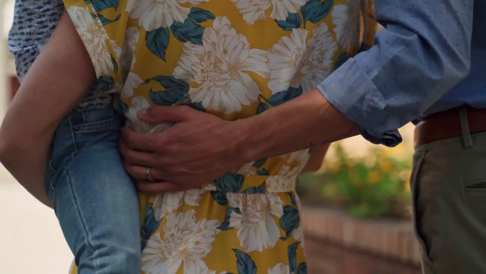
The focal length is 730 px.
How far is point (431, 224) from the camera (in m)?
1.052
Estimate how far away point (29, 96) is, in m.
0.927
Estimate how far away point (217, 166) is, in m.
0.985
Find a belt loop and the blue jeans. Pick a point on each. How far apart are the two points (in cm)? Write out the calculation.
Belt loop: pixel (465, 128), depth ≈ 101.2 cm
Blue jeans: pixel (95, 193), depth ≈ 97.1 cm
Offset across the image ≈ 51.3 cm
Depth offset = 101.2 − 97.1 = 4.1 cm
Total distance = √(offset across the image² + depth offset²) = √(51.3² + 4.1²) = 51.5 cm
